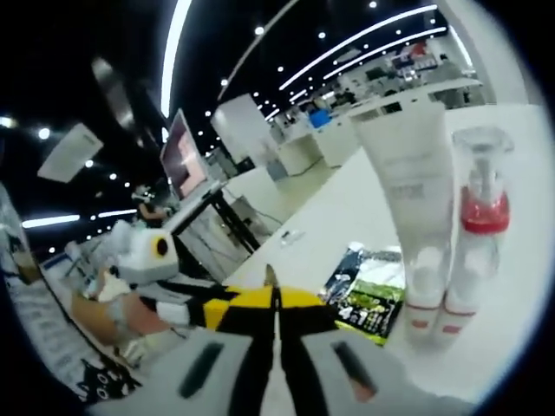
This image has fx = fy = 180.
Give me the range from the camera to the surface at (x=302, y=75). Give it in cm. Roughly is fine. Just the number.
417
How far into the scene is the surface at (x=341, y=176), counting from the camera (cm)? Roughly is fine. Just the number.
55
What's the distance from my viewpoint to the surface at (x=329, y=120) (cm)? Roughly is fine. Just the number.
268
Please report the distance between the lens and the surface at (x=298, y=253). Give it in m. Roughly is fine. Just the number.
0.34
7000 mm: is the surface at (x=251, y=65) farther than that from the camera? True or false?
false
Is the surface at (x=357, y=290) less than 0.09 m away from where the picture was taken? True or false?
false
